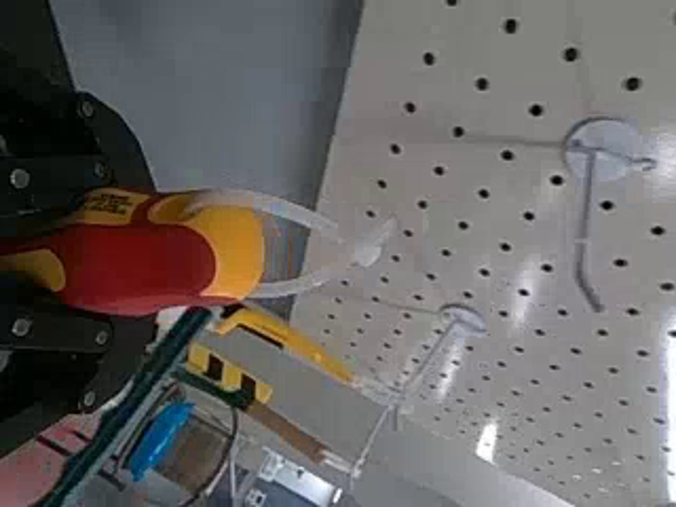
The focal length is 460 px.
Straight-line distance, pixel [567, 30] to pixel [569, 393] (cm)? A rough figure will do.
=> 28 cm
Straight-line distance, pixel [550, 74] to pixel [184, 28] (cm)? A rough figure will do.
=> 24 cm
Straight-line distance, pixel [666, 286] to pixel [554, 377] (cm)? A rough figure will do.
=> 13 cm
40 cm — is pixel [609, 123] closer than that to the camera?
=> Yes
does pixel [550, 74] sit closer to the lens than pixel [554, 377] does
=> Yes
